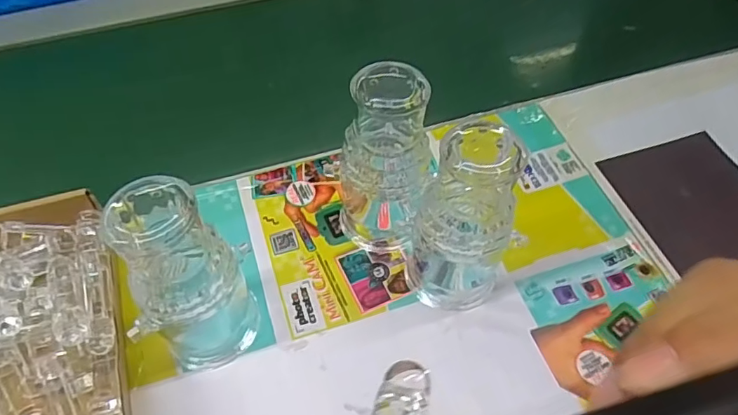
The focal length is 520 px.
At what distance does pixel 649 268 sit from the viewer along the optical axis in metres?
0.472

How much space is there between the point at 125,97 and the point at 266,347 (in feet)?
1.389

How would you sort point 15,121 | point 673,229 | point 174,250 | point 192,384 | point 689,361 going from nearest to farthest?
point 689,361, point 174,250, point 192,384, point 673,229, point 15,121

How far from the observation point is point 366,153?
40.6 cm

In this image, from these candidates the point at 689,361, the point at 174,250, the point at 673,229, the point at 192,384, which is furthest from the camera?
the point at 673,229

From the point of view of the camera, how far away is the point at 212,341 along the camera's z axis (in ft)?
1.401

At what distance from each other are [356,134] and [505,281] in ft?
0.625

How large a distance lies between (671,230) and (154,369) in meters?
0.519

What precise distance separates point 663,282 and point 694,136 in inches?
8.03

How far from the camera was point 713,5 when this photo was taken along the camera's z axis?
812 millimetres

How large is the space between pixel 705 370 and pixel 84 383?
429 mm

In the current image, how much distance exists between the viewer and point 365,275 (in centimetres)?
47.3

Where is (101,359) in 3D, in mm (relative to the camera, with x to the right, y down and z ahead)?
(-204, 116, 400)

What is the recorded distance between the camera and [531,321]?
448mm

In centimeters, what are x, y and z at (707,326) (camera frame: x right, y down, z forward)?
(7.9, 2.8, 12.2)

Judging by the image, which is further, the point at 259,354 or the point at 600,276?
the point at 600,276

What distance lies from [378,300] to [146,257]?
204 mm

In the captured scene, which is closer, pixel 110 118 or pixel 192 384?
pixel 192 384

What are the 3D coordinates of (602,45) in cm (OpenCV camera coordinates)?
(37.5, -26.0, 84.1)

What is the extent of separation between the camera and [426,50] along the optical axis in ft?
2.112

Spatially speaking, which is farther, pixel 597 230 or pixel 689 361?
pixel 597 230

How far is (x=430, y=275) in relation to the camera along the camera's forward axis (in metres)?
0.450

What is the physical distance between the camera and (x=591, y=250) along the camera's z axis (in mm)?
494
